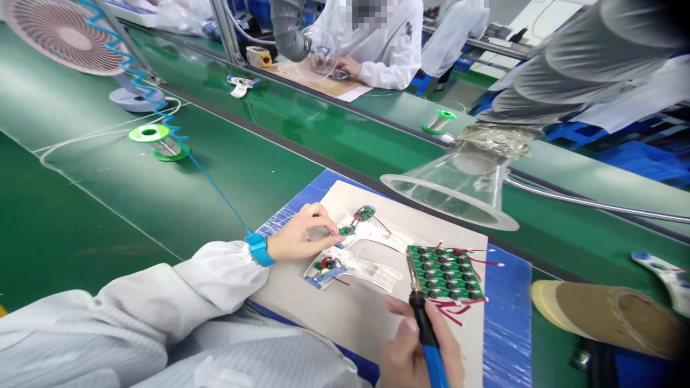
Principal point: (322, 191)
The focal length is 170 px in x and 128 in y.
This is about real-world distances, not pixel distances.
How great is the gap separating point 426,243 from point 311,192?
269mm

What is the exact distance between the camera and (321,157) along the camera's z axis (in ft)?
1.44

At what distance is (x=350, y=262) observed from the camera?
0.29 m

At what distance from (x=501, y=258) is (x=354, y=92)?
0.83m

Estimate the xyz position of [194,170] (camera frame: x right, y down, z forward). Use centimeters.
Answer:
(-30.0, -6.6, 39.4)

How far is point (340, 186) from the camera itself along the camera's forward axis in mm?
381

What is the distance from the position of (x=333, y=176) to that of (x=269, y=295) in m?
0.31

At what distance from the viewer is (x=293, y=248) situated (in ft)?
0.73

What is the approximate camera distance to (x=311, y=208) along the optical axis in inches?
10.52

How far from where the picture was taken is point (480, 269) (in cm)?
31.9

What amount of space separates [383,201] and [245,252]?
295 millimetres

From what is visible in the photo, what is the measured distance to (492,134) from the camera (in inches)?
8.46

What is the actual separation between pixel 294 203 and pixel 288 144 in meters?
0.22

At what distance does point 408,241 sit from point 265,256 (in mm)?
260

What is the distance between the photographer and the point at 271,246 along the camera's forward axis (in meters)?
0.23

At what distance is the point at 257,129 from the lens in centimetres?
48.6

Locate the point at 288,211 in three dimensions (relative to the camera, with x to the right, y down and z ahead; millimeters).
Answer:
(-68, 54, 337)

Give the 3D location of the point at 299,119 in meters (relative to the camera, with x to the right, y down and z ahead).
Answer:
(-0.105, -0.450, 0.789)
